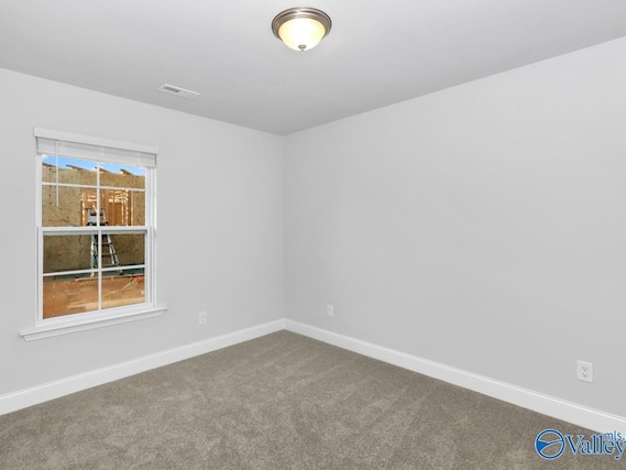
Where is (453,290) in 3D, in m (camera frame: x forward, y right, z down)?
(2.98, 1.15, 0.45)

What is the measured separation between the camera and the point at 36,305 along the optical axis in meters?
2.59

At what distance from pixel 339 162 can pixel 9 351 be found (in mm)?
3206

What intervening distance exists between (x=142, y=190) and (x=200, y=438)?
2163 mm

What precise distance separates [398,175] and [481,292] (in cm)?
121

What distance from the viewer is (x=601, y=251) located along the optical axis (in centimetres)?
234

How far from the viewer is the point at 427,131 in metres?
3.09

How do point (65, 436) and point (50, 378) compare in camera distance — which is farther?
point (50, 378)

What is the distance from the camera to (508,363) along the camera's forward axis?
8.88 feet

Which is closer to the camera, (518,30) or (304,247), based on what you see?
(518,30)

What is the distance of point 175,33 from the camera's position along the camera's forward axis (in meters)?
2.03

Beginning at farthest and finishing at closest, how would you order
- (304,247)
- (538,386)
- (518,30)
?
(304,247) → (538,386) → (518,30)

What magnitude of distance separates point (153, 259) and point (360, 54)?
245 centimetres

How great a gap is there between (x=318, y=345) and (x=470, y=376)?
1526 mm

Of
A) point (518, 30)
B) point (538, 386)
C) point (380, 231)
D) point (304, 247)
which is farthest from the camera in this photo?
point (304, 247)

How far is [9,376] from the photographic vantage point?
2446 mm

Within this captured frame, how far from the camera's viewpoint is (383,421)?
240 cm

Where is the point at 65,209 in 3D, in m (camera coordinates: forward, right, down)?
(2.80, -2.00, -0.20)

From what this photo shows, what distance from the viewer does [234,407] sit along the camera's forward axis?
2.53 meters

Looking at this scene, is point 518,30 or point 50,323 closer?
point 518,30

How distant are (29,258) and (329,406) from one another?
245 centimetres

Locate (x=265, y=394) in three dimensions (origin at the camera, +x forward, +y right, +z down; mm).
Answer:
(2740, -368, 1231)

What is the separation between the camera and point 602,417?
7.64ft
